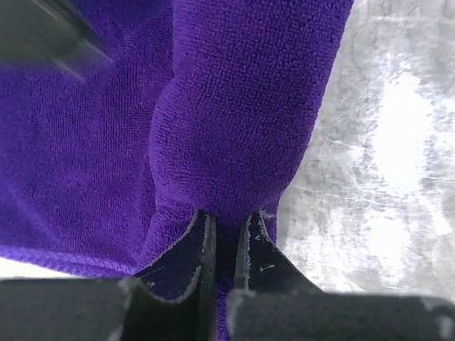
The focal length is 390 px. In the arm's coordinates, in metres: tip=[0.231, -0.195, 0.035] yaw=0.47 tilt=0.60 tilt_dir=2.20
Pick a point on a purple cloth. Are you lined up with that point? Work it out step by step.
Purple cloth: pixel (65, 174)
Going straight down, the gripper lands at: (245, 187)
Gap right in the image ≈ -0.086 m
Gap up in the image ≈ 0.002 m
Image right, in the arm's axes = (cos(yaw), sin(yaw)) = (cos(0.47), sin(0.47)) = (0.892, 0.453)
Image up, in the arm's axes = (-sin(yaw), cos(yaw)) = (-0.453, 0.892)
Move = gap right × image right + gap up × image up = -0.086 × (0.892, 0.453) + 0.002 × (-0.453, 0.892) = (-0.078, -0.037) m
Target = tip + move = (0.231, -0.195) + (-0.078, -0.037) = (0.153, -0.232) m
Distance to move = √((-0.078)² + (-0.037)²) = 0.086 m
Lined up (within 0.02 m)? 0.086 ≥ 0.02, so no
